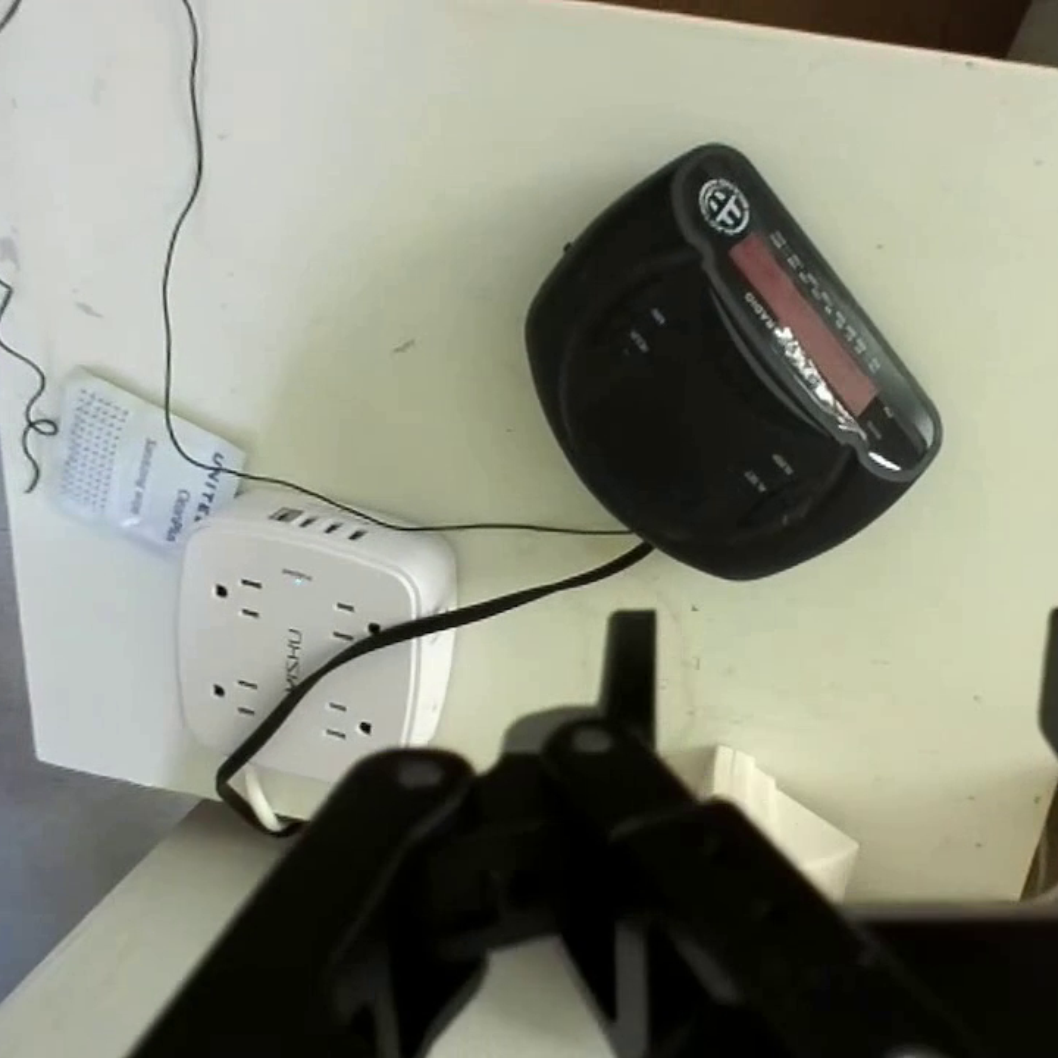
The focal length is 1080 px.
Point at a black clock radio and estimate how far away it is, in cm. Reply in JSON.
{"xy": [738, 406], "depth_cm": 34.4}
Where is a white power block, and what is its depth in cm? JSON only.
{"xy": [300, 578], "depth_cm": 40.6}
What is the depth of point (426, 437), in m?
0.422
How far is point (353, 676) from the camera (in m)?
0.418
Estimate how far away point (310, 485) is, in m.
0.437
